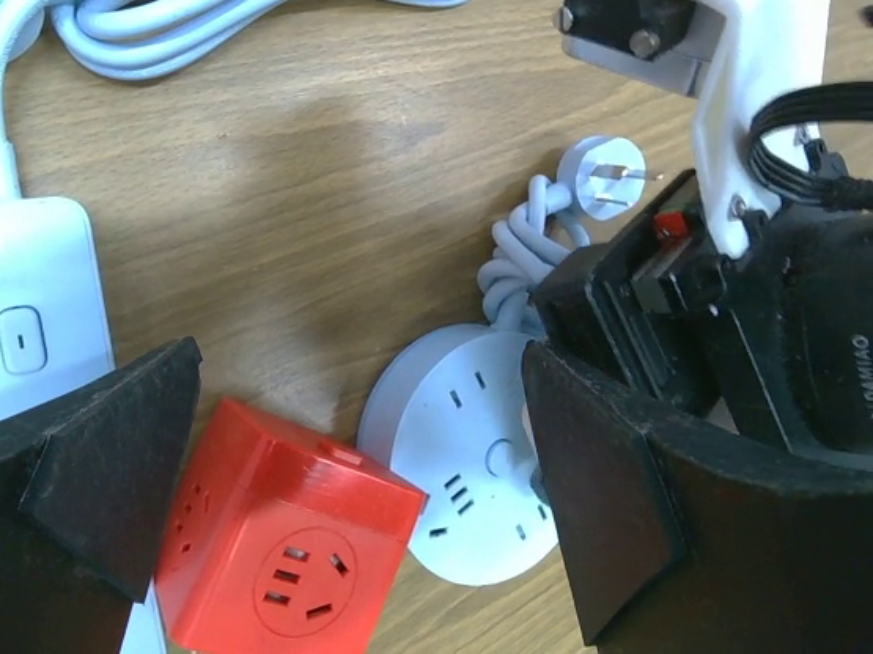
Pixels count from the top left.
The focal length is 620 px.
In a re-render with exponential distance fog, which would show stronger contrast, the red cube socket located at (291,527) or the plug located at (603,167)?
1) the plug
2) the red cube socket
2)
To pass between the plug located at (603,167) and the red cube socket located at (291,527) without going around either, which side of the plug located at (603,167) should the fingers skim past, left or right?
1) right
2) left
2)
In the camera image, which one lacks the other on its left side: the plug located at (603,167) or the red cube socket located at (291,527)?
1) the plug
2) the red cube socket
2)
Subtracting the camera distance of the red cube socket located at (291,527) from that of the plug located at (603,167), is the result negative or positive?
1) negative
2) positive
2)
